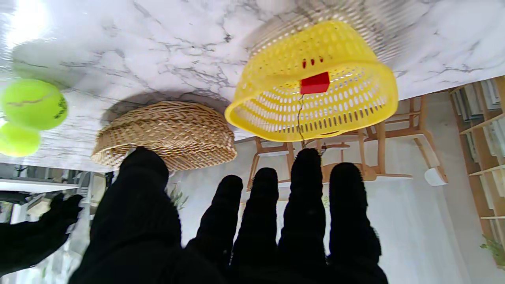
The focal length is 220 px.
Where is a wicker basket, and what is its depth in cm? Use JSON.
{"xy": [178, 128], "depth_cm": 31.3}
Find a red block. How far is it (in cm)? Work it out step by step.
Pixel: (314, 85)
Endpoints: (300, 84), (329, 81)
Span in the image = √((329 - 300)² + (84 - 81)²) = 29 px
Real span ≈ 3.3 cm
Distance from the camera = focal length · real span / span in the image = 220 · 3.3 / 29 = 25.0 cm
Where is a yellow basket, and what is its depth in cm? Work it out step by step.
Pixel: (313, 51)
Endpoints: (230, 104), (382, 64)
Span in the image = √((382 - 230)² + (104 - 64)²) = 157 px
Real span ≈ 12.9 cm
Distance from the camera = focal length · real span / span in the image = 220 · 12.9 / 157 = 18.1 cm
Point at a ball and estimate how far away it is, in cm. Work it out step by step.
Pixel: (32, 101)
Endpoints: (28, 127), (39, 80)
Span in the image = √((39 - 28)² + (127 - 80)²) = 48 px
Real span ≈ 5.9 cm
Distance from the camera = focal length · real span / span in the image = 220 · 5.9 / 48 = 27.0 cm
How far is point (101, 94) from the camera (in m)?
0.315
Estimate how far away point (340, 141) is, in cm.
68.8
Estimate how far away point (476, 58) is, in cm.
25.6
